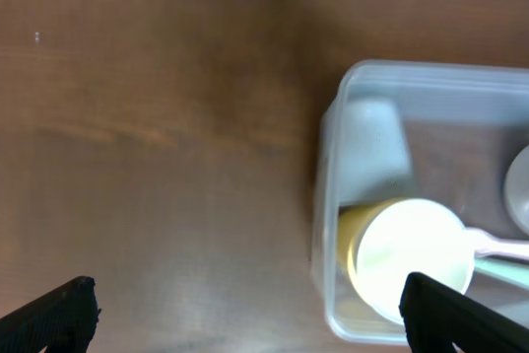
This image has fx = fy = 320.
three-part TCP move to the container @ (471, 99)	Right by 7.1 inches, up by 0.7 inches, forward by 7.2 inches.
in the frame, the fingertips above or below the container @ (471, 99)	Below.
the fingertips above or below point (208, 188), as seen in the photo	Below.
